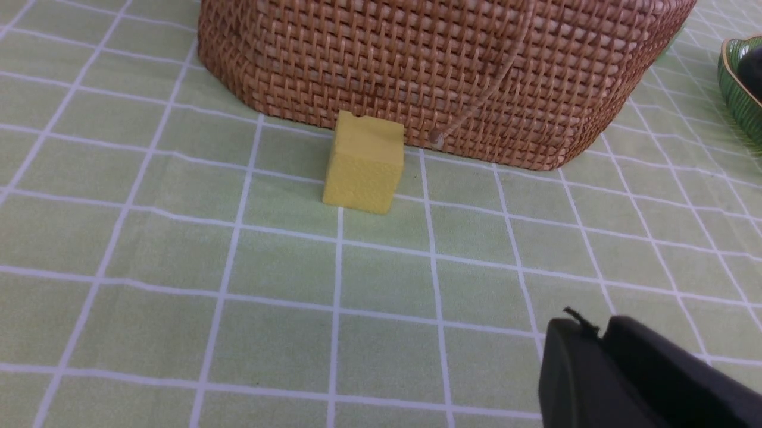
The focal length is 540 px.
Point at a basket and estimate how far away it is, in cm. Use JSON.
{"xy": [446, 60], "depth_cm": 26.4}
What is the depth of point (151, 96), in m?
0.281
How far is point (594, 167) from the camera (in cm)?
37.0
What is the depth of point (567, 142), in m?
0.312
